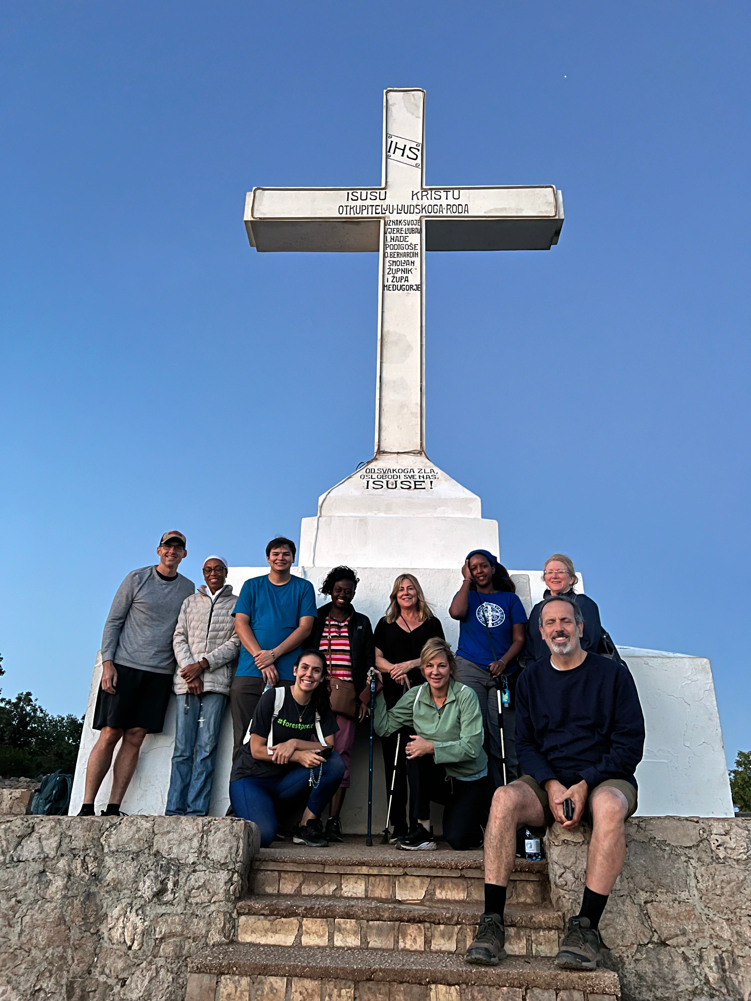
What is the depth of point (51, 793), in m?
4.480
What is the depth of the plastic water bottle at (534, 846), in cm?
369.3
